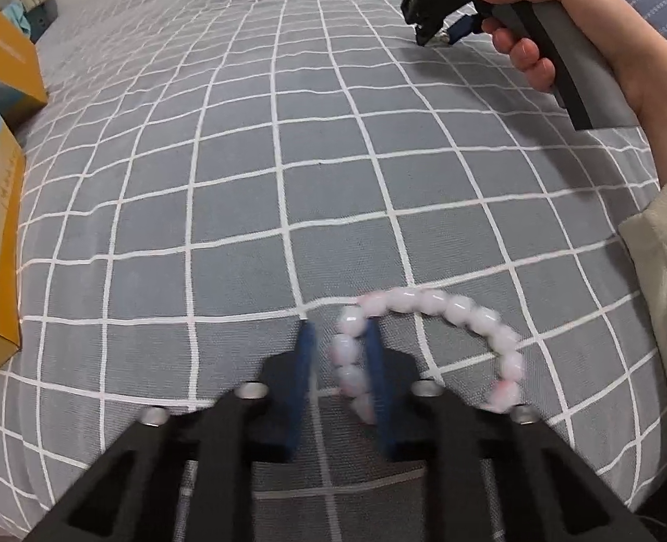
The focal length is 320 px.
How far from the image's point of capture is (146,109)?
0.674 feet

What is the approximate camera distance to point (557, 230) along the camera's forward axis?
145mm

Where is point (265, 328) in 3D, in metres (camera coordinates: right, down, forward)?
(-0.028, 0.024, 0.127)

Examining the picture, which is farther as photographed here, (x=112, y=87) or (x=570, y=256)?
(x=112, y=87)

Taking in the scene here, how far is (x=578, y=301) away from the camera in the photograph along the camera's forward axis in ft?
0.41

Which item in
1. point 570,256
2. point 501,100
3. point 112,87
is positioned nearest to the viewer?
point 570,256

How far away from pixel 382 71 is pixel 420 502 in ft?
0.87

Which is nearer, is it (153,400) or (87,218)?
(153,400)

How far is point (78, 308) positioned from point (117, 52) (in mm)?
443

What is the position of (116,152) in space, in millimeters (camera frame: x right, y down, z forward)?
(-158, -84, 181)

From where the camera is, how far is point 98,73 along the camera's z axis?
0.28m

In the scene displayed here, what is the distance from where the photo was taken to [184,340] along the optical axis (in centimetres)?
12.6

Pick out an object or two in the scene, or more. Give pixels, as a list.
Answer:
- pale pink bead bracelet (450, 305)

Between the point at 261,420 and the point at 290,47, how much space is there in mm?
299

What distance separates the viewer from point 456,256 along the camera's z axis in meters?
0.14

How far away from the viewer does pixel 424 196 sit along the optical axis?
0.15 m

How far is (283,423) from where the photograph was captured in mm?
72

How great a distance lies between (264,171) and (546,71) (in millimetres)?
173
